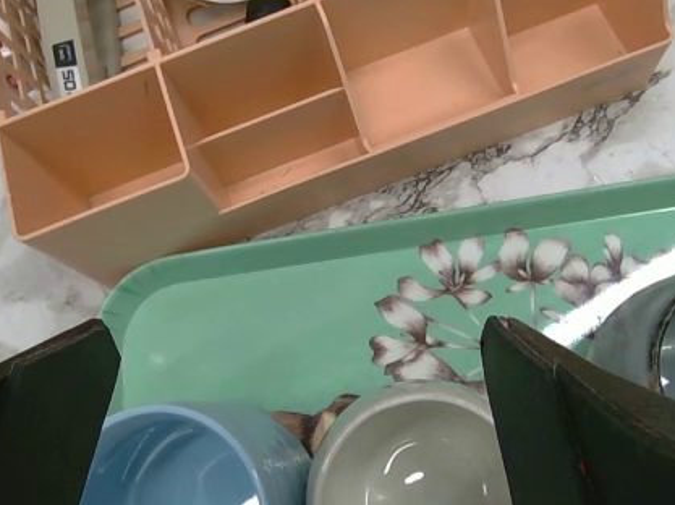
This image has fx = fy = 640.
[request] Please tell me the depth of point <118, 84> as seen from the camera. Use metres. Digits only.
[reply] 0.294
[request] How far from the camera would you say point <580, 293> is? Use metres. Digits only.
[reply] 0.317
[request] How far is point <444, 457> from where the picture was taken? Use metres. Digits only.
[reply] 0.295
